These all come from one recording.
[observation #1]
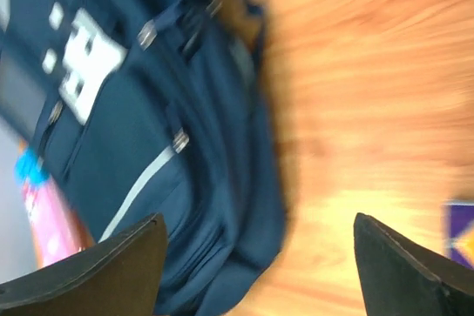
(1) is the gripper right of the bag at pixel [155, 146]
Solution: Yep
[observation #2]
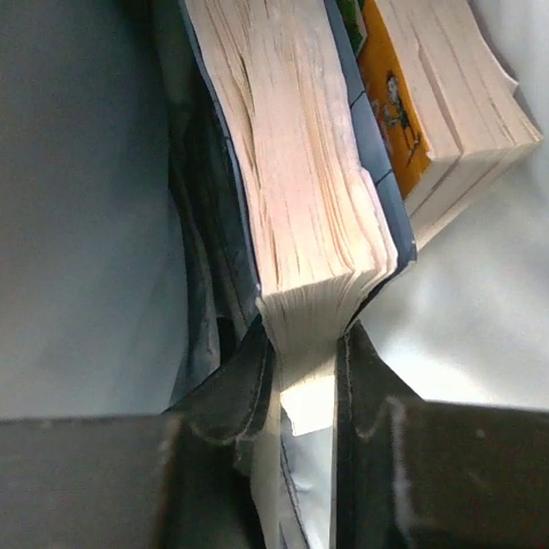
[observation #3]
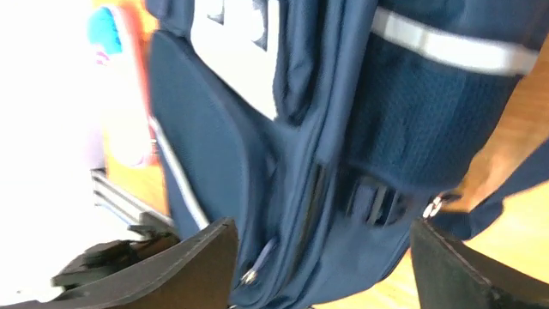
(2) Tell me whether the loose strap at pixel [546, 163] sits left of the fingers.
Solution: Nope
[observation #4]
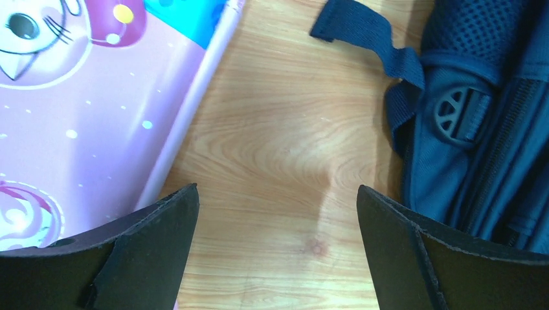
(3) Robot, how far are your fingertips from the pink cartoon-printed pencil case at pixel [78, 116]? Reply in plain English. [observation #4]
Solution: The pink cartoon-printed pencil case at pixel [78, 116] is located 9.3 cm from the end effector's fingertips.
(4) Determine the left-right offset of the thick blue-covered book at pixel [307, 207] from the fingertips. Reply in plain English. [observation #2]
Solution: The off-center distance of the thick blue-covered book at pixel [307, 207] from the gripper centerline is 0.6 cm to the right.
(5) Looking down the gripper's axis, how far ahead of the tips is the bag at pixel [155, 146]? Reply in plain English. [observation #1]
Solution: Projected onto the approach axis, the distance from the fingertips to the bag at pixel [155, 146] comes to 15.5 cm.
